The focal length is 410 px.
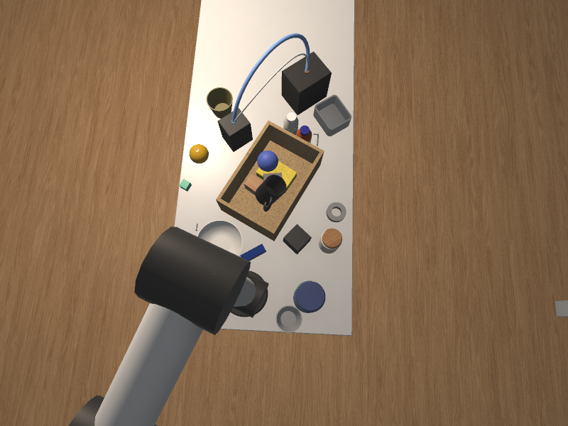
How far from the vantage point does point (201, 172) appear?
135.8 centimetres

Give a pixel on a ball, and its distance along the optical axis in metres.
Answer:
(268, 160), 1.264 metres

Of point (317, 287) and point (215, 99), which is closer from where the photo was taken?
point (317, 287)

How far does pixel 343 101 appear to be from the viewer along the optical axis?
1431mm

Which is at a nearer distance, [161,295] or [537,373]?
[161,295]

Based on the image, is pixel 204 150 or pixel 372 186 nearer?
pixel 204 150

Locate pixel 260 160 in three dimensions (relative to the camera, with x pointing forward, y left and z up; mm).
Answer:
(1271, 71, 164)

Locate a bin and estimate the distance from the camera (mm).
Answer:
[331, 115], 1413 mm

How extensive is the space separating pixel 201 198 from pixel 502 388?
1.77 m

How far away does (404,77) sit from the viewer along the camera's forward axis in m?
2.46

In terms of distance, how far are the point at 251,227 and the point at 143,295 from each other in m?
0.79

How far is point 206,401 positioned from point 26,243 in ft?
4.11

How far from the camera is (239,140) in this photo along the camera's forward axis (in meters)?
1.33

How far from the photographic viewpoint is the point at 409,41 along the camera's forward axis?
2.52m

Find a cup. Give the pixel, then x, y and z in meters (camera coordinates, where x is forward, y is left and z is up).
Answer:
(289, 319), at (1.240, -0.016, -0.321)

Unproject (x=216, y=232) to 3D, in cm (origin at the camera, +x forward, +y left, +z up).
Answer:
(130.1, 21.3, -6.2)

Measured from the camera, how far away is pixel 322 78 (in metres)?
1.29

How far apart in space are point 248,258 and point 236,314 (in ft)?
0.56

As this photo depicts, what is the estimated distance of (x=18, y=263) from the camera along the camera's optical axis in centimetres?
214.7

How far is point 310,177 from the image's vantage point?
1299mm

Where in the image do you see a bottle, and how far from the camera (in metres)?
(291, 123), 1.302 metres
